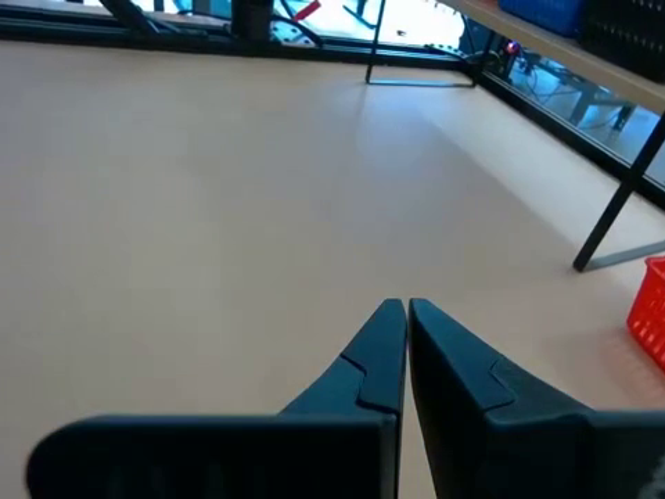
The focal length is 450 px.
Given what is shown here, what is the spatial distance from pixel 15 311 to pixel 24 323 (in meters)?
0.011

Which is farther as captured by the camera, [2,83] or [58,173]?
[2,83]

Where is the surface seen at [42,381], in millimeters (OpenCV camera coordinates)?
(-134, 61, 223)

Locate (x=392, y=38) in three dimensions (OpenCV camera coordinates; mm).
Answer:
(101, -352, 752)

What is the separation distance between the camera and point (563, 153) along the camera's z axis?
0.567 m

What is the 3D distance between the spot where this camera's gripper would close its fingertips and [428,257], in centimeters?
24.2

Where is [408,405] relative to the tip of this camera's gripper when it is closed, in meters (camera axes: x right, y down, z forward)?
(0.019, 0.064, 0.131)

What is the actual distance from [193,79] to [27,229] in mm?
294

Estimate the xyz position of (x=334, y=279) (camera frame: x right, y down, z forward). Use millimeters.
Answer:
(2, 20, 309)

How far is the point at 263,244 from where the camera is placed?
0.326 m

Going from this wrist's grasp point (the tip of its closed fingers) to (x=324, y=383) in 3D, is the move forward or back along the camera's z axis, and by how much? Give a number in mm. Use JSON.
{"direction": "back", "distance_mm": 40}

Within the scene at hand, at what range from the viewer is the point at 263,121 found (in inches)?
18.94

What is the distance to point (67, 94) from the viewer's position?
45.3 centimetres

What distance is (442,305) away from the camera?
0.997ft

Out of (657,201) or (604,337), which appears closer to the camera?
(604,337)

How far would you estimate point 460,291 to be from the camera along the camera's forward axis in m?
0.318

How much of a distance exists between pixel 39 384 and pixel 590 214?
0.470 metres

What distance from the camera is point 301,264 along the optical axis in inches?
12.43

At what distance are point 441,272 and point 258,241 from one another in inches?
5.28

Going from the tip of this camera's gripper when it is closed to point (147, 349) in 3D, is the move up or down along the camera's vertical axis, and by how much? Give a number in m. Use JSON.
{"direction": "down", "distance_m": 0.033}

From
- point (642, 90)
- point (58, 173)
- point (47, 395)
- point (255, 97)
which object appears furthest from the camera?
point (255, 97)

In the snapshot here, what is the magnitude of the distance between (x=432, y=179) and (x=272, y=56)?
1.089 ft

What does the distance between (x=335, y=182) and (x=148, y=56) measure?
1.053 feet

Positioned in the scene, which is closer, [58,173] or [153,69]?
[58,173]

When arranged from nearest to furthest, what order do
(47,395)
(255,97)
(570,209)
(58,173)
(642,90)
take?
(47,395)
(642,90)
(58,173)
(570,209)
(255,97)

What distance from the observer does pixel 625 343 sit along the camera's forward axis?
302mm

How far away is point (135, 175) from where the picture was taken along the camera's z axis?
0.367 metres
